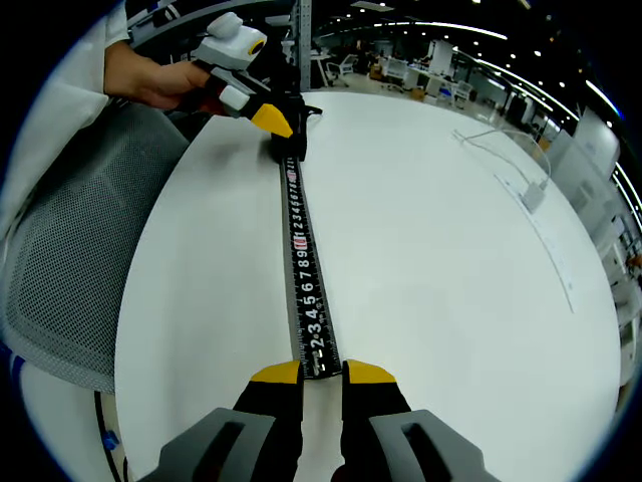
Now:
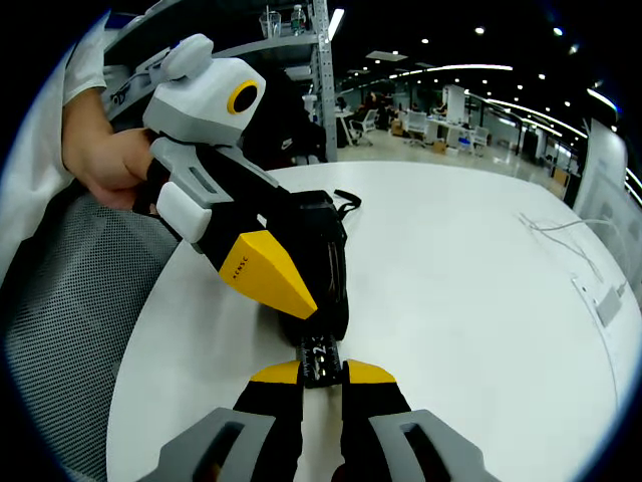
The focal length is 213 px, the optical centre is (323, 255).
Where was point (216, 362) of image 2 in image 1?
[231, 181]
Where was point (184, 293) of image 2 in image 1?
[203, 162]
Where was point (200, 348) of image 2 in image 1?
[220, 179]
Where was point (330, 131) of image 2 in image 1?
[305, 70]
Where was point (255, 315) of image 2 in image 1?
[255, 160]
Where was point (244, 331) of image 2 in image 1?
[249, 166]
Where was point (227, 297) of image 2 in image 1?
[236, 157]
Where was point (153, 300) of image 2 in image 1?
[178, 172]
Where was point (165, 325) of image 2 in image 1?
[191, 178]
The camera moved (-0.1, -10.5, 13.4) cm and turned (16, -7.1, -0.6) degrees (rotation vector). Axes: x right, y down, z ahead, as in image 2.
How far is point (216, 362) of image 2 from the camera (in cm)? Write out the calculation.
In image 1: (231, 181)
Lens distortion: too large to triangulate
Depth by eye ≈ 13.5 cm
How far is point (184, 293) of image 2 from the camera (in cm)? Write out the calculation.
In image 1: (203, 162)
Lens distortion: too large to triangulate
Depth by eye ≈ 19.2 cm
